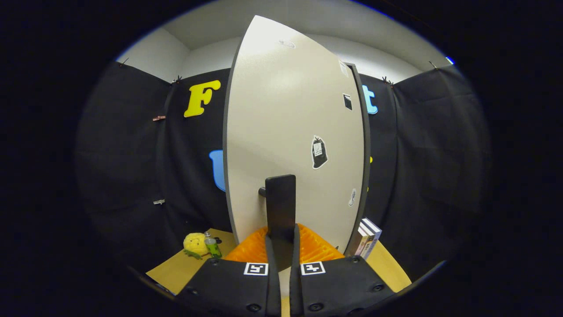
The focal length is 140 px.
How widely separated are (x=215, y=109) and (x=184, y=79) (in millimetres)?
571

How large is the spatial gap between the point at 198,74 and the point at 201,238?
4.355ft

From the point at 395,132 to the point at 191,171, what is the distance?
1.483m

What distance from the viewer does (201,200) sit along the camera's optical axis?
0.846 m

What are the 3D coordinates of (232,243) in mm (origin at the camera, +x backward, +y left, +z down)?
(-718, 320, 559)

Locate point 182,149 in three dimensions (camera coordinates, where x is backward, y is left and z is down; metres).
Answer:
(-0.822, 0.716, -0.122)

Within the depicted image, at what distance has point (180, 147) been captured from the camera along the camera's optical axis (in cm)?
82.0

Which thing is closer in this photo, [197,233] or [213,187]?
[197,233]

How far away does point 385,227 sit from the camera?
839 millimetres

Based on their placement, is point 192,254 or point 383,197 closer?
point 192,254

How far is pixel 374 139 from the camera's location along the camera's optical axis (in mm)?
823

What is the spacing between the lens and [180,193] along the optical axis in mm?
844

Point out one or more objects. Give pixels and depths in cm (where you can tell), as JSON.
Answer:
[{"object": "small green bottle", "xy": [213, 246], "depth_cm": 54.6}, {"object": "cabinet door", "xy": [286, 132]}, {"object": "yellow plush toy", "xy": [195, 243], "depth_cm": 53.1}, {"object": "table", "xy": [176, 268]}]

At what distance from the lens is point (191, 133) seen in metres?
0.819

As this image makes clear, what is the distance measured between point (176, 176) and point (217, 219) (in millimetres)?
465

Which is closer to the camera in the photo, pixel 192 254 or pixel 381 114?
pixel 192 254

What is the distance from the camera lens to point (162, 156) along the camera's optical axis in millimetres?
794

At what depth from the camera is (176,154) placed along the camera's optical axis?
0.815 meters
